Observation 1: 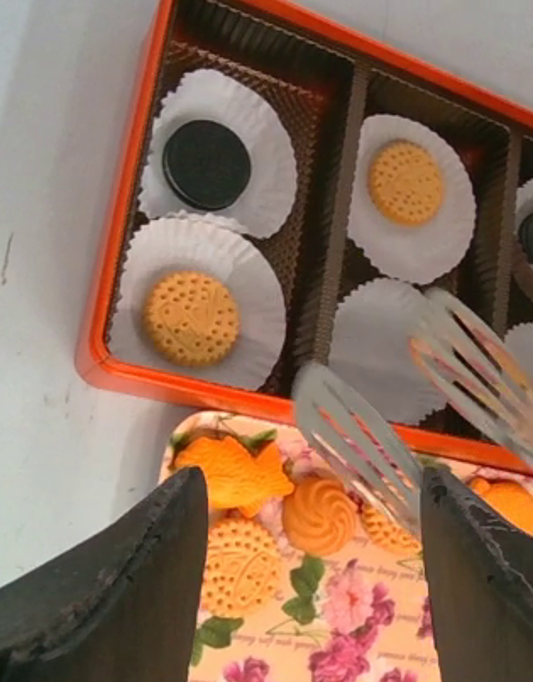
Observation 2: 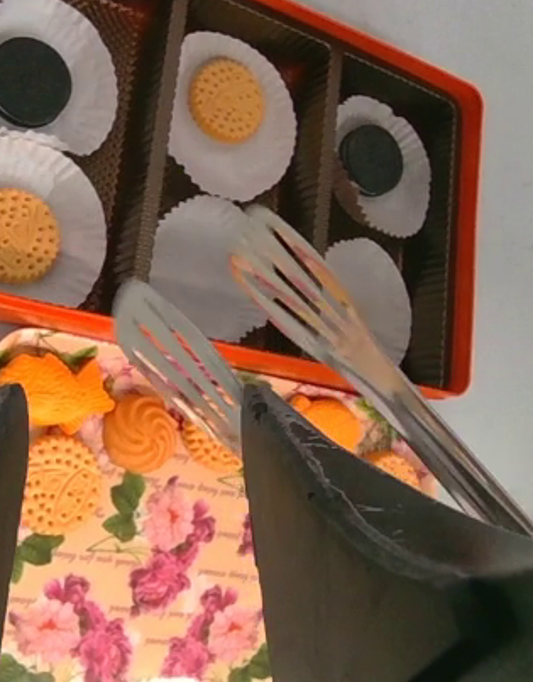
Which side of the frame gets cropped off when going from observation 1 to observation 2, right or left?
Left
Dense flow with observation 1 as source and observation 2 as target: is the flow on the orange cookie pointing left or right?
Left
